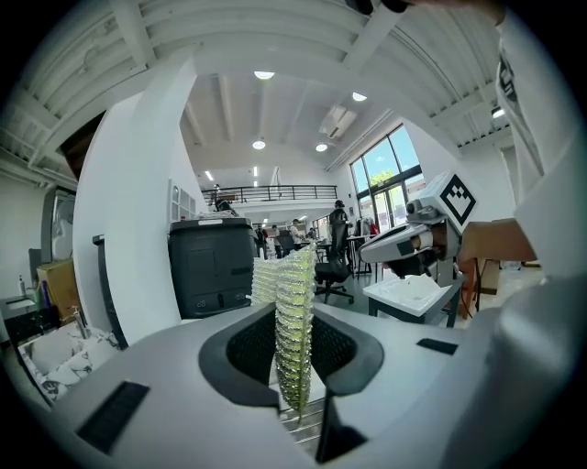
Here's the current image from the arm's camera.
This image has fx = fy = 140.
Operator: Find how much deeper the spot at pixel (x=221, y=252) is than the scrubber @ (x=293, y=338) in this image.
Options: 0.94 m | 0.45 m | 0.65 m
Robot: 0.65 m
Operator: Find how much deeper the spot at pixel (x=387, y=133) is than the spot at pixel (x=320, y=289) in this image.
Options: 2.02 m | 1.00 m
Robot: 2.02 m
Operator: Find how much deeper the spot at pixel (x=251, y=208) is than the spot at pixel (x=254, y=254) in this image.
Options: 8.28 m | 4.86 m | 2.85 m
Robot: 4.86 m
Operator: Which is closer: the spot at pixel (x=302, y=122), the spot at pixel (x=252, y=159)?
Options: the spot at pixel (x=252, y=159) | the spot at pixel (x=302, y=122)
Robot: the spot at pixel (x=302, y=122)
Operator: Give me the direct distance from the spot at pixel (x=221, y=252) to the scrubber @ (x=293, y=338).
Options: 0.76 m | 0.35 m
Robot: 0.76 m
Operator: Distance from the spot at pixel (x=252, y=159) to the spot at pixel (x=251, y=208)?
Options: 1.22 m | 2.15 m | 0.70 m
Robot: 2.15 m
